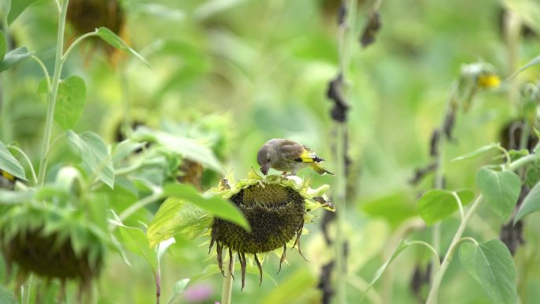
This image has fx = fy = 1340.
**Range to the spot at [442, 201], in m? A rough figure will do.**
It's 2.29 m away.

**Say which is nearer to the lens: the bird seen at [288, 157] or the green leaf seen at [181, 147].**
The green leaf sits closer.

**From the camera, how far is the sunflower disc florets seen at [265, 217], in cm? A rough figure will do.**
Maybe 210 cm.

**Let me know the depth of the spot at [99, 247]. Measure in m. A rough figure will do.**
Around 1.77 m.

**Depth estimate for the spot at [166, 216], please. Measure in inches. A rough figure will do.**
It's roughly 82 in from the lens.

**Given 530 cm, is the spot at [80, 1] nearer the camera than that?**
yep

